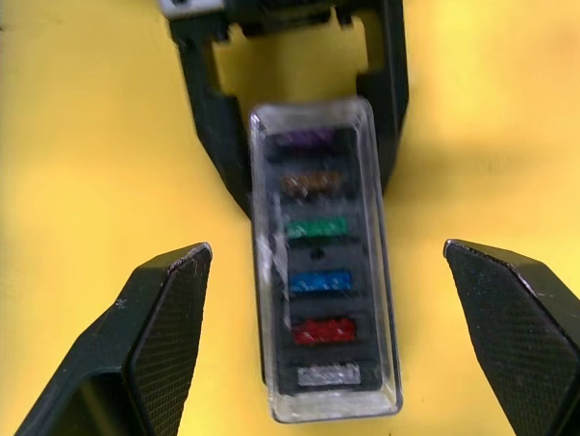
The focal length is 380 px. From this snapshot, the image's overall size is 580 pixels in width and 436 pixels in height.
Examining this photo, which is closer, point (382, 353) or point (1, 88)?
point (382, 353)

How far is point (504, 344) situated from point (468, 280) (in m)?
0.02

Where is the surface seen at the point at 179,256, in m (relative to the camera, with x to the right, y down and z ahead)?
(-0.025, 0.009, 0.086)

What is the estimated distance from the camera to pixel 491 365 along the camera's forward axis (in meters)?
0.08

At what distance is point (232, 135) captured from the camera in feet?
0.45

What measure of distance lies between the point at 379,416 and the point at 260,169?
0.09m

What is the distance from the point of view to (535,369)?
2.59 inches

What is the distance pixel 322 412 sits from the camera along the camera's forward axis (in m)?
0.12

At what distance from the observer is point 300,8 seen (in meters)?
0.12

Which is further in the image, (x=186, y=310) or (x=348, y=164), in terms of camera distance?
(x=348, y=164)

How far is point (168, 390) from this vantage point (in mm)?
70

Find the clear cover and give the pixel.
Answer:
[319, 256]

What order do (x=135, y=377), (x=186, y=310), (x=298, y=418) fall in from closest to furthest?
(x=135, y=377)
(x=186, y=310)
(x=298, y=418)

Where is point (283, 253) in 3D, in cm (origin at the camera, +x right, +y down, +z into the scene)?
(-0.2, 1.2, 12.2)

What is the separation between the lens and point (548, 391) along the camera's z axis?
6.3 centimetres

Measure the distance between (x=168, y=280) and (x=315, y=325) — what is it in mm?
61

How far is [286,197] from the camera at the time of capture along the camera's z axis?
125mm

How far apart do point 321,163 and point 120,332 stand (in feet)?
0.27
